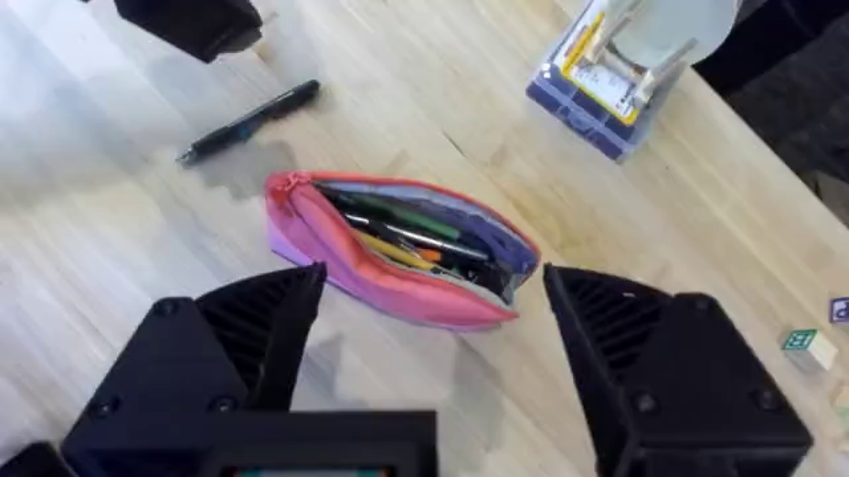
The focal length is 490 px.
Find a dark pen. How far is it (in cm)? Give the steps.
Location: (231, 134)
Edge pixels: (181, 161), (319, 87)
Size in the image = √((319 − 181)² + (161 − 87)²) = 157 px
Physical size ≈ 14.0 cm
Distance = focal length × physical size ÷ size in the image = 490 × 14.0 ÷ 157 = 43.7 cm
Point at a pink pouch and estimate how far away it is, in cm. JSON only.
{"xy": [431, 298], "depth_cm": 36.7}
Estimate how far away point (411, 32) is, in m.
0.512
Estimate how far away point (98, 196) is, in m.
0.399
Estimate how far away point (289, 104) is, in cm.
45.2
